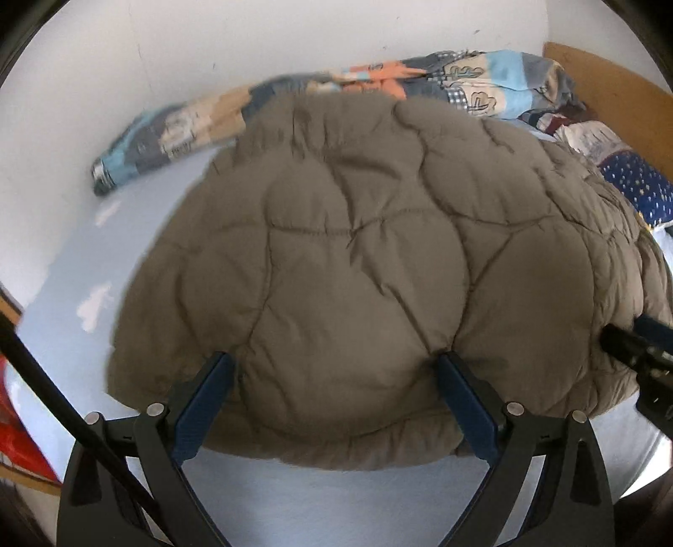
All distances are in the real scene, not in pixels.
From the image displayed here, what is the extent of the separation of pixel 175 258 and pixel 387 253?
0.14m

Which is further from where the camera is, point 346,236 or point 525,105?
point 525,105

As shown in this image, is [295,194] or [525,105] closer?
[295,194]

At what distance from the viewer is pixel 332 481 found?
136 mm

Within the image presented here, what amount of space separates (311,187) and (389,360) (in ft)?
0.35

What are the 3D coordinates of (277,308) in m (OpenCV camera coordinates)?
(-0.026, 0.012, 0.114)

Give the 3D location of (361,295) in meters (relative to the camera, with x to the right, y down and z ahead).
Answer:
(0.011, 0.006, 0.109)

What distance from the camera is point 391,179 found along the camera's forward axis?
0.14 m

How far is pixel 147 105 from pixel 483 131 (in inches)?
55.81

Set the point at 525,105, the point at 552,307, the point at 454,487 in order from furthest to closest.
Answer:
the point at 525,105
the point at 454,487
the point at 552,307

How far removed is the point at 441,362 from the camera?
0.10 meters

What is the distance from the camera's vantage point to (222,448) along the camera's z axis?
0.10 meters

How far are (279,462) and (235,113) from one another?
2.459 ft

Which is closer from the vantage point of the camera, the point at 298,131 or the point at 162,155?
the point at 298,131

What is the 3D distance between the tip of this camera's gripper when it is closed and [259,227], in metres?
0.08

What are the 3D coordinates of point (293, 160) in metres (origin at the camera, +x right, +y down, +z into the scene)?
(-0.030, -0.086, 0.171)

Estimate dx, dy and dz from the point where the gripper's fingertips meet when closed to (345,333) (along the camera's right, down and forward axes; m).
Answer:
(0.004, -0.014, -0.027)

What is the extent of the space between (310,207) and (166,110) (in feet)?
3.38

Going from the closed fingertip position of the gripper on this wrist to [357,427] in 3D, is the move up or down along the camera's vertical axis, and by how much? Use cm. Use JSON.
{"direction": "down", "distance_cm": 2.5}

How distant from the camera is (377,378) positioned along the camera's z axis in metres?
0.10

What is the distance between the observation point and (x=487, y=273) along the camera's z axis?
0.349 ft

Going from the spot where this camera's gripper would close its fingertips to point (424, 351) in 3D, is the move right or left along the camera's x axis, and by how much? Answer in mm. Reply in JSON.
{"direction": "right", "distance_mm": 37}

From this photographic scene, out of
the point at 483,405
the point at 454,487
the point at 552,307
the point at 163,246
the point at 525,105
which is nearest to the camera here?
the point at 483,405

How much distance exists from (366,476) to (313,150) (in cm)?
23.4

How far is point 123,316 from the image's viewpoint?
13.9 cm

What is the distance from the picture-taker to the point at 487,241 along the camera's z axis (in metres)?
0.11

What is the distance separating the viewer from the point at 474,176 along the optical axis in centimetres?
13.4
